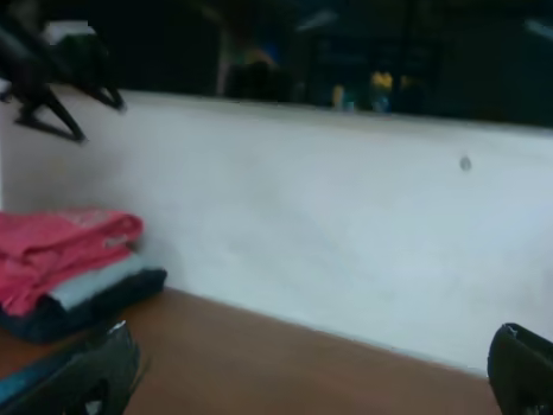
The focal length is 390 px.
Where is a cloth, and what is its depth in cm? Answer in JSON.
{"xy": [74, 291], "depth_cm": 60.7}
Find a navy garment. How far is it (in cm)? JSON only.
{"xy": [50, 324], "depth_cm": 56.8}
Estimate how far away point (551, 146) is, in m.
0.551
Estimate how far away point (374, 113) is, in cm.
64.4
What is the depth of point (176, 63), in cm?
75.5
